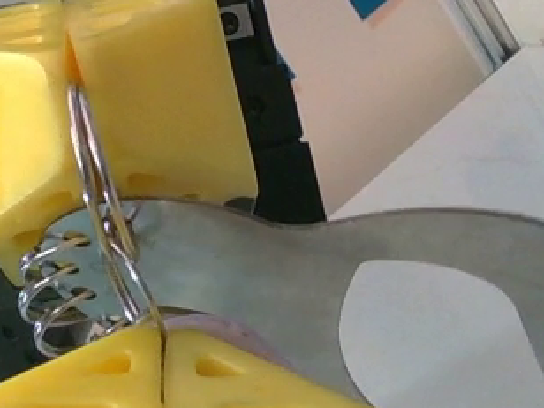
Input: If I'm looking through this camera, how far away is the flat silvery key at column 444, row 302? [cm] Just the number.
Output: 60.7
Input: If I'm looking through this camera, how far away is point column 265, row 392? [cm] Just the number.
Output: 7.7
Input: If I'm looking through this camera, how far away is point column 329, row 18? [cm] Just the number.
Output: 82.1
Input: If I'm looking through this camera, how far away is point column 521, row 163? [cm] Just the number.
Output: 69.1
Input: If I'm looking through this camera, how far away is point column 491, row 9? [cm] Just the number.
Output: 87.4
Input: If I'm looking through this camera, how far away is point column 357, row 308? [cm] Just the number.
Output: 66.2
